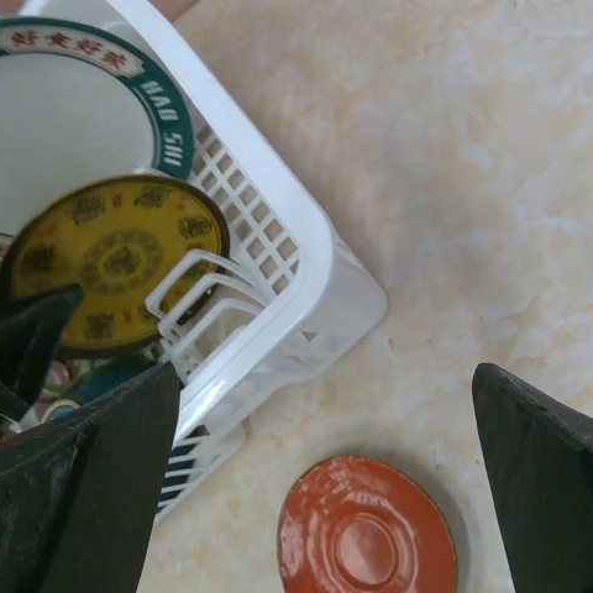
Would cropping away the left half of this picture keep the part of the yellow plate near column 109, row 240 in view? no
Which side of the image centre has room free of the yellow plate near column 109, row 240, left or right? right
